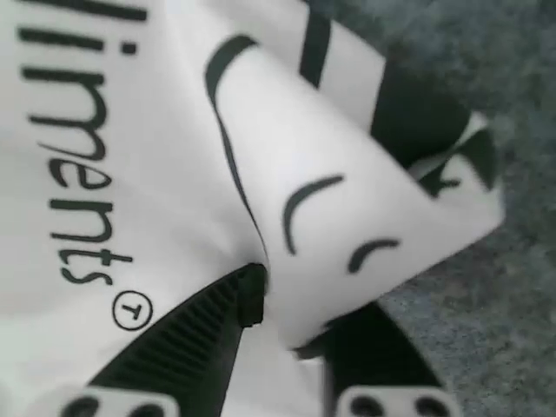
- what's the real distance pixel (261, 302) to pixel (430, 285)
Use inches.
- ~2.0 inches
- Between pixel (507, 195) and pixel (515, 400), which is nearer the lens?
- The nearer one is pixel (507, 195).
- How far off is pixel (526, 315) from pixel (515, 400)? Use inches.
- Roughly 1.9 inches in a straight line.
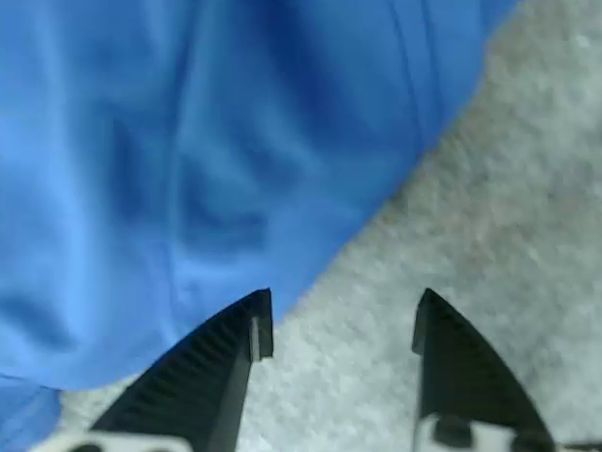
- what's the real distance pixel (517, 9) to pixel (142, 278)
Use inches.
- ~5.6 inches
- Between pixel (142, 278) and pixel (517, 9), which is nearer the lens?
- The nearer one is pixel (517, 9).
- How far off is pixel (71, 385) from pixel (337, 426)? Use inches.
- Roughly 4.2 inches in a straight line.
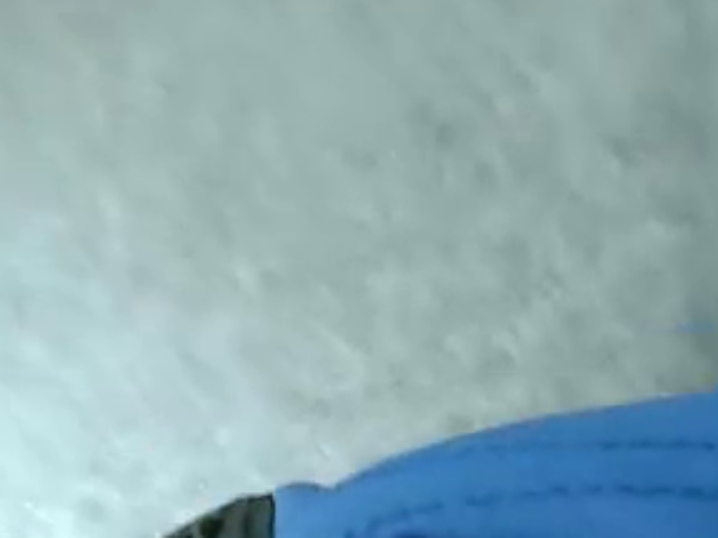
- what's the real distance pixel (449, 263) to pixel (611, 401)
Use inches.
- ~2.7 inches
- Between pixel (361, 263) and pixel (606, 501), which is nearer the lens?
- The nearer one is pixel (606, 501).
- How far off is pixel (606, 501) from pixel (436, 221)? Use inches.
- Roughly 9.0 inches in a straight line.
